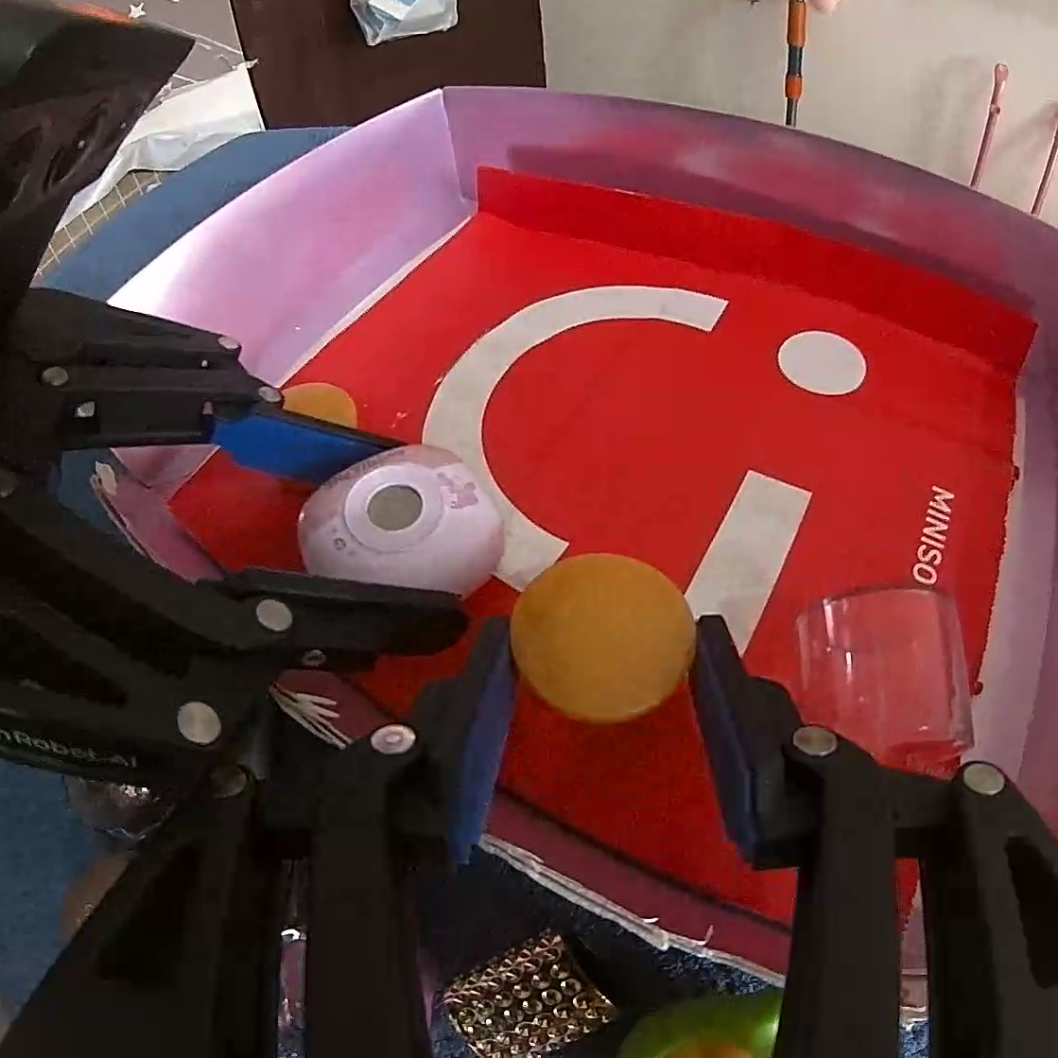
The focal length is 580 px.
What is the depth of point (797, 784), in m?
0.071
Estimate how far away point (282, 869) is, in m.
0.061
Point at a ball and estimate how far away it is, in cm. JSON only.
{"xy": [601, 629], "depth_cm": 11.6}
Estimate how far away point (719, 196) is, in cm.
20.9
